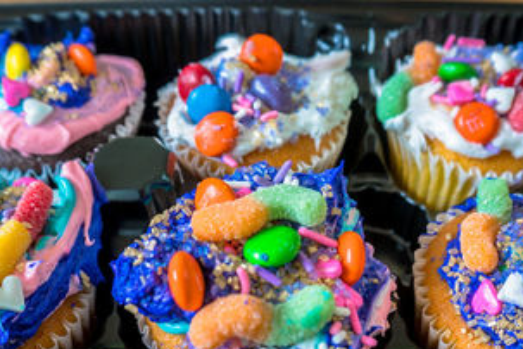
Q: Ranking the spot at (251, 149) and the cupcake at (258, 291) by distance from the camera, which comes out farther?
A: the spot at (251, 149)
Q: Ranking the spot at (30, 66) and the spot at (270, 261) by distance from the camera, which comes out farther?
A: the spot at (30, 66)
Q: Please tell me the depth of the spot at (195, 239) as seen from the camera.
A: 0.219 m
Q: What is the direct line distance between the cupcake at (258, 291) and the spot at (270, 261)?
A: 0.008 m
